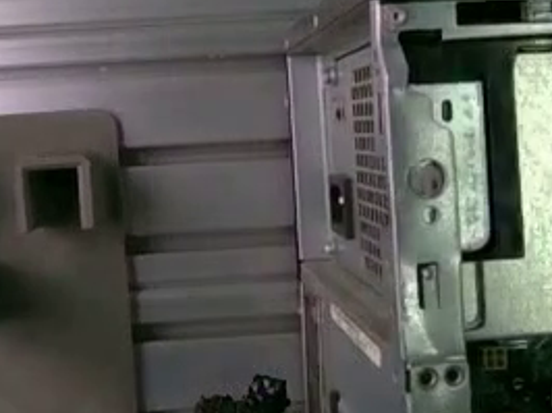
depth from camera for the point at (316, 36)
0.305 m
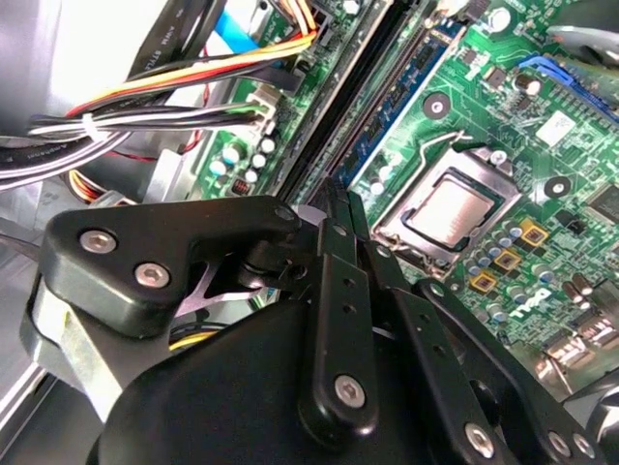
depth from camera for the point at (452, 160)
0.177 m
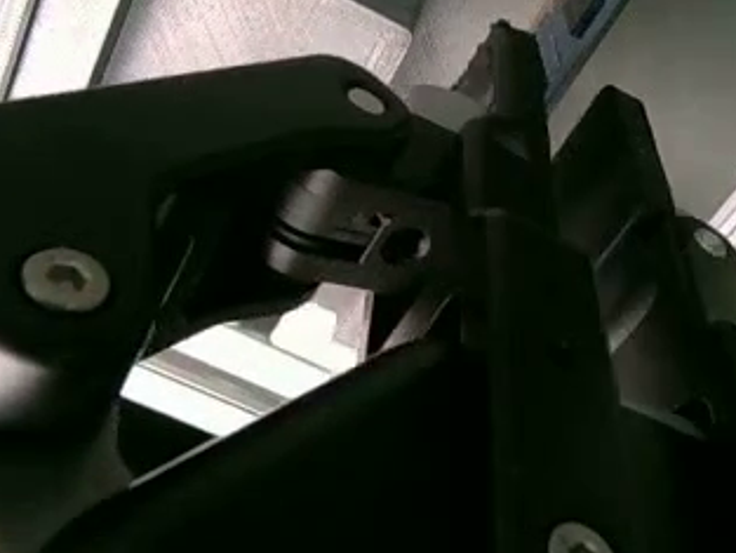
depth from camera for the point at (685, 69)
0.166 m
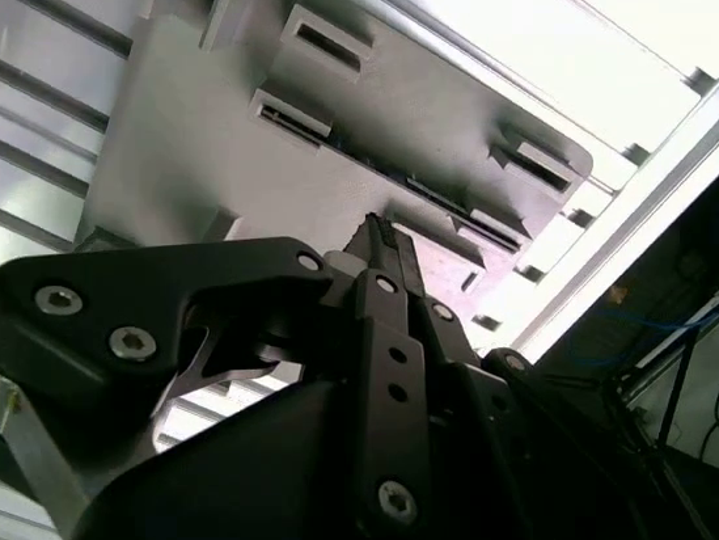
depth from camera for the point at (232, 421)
0.075 m
